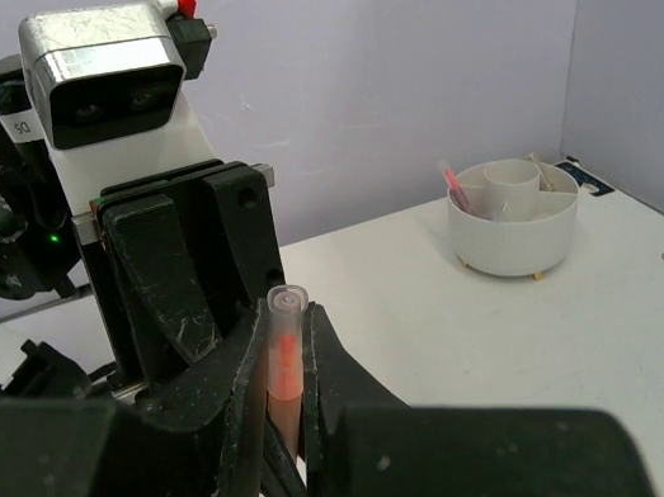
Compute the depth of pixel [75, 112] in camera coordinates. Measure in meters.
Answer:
around 0.147 meters
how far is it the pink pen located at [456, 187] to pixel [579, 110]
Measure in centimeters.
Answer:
around 32.3 centimeters
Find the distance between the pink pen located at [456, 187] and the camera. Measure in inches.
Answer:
around 24.6 inches
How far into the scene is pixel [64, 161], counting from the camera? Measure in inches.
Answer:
around 6.5 inches
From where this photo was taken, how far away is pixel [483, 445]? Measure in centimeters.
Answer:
around 3.3 centimeters
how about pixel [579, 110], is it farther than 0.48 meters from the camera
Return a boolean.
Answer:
true
